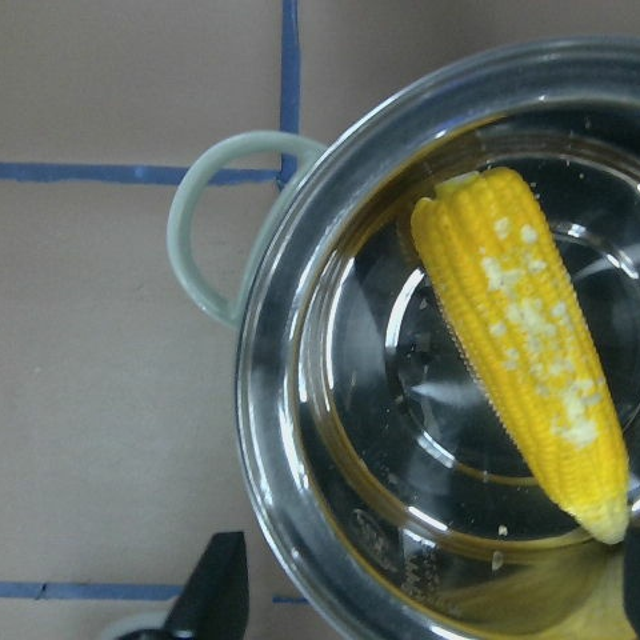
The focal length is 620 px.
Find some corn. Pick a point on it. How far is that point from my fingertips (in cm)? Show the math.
Where the fingertips would meet: at (430, 544), depth ≈ 16.0 cm
Corn: at (483, 240), depth ≈ 24.1 cm
Ahead = object depth − fingertip depth = 24.1 − 16.0 = 8.1 cm
Right of the fingertips ≈ 2.7 cm
Down from the fingertips ≈ -8.9 cm
Distance = √(ahead² + right² + down²) = √(8.1² + 2.7² + (-8.9)²) = 12.3 cm
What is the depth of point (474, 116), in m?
0.204
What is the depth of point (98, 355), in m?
0.344
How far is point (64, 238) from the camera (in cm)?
33.7
